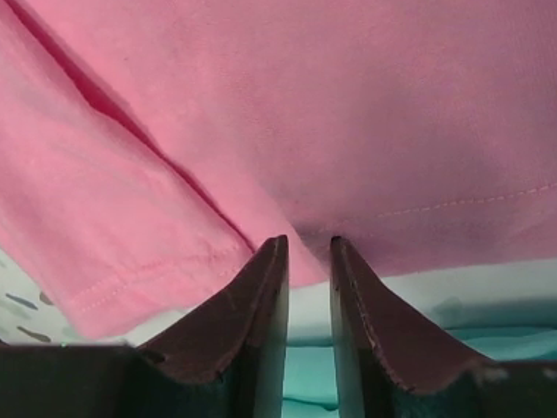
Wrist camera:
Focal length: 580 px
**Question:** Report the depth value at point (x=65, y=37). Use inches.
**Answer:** Approximately 5.6 in.

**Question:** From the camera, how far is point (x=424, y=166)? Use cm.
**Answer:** Approximately 13.1 cm.

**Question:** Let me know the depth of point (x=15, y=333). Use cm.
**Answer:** Approximately 31.0 cm.

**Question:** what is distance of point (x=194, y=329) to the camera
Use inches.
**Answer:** Approximately 3.5 in.

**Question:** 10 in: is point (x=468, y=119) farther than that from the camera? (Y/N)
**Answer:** N.

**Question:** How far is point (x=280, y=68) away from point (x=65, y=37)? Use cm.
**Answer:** Approximately 5.6 cm.

